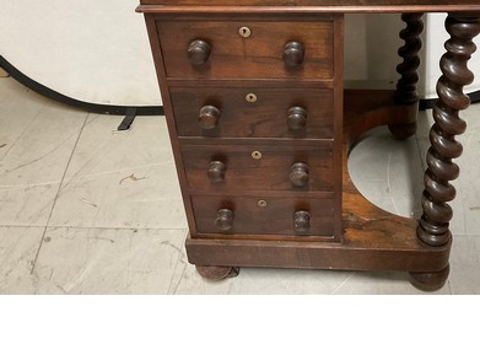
Prompt: Tell me the distance from the viewpoint to the twisted wooden support leg seen at column 447, row 132. Use cm. Format: JSON
Response: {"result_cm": 126}

Prompt: The davenport desk seen at column 282, row 38 or the bun foot seen at column 429, row 279: which one is farther away from the camera? Format: JSON
Response: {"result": "bun foot"}

Prompt: How far off is the spot at pixel column 31, row 162 from whoever took this picture (cm)? Format: JSON
Response: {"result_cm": 175}

